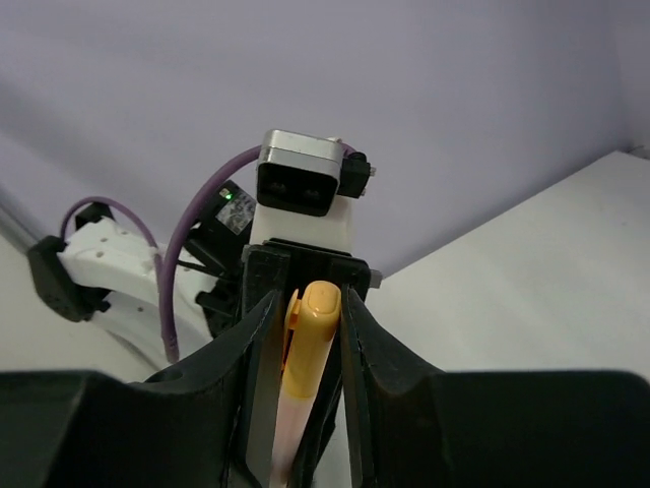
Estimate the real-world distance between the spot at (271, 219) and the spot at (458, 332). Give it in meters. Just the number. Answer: 0.431
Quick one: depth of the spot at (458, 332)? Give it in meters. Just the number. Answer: 0.565
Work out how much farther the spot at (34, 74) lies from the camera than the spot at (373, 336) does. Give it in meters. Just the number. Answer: 0.508
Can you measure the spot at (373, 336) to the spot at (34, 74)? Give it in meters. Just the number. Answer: 0.740
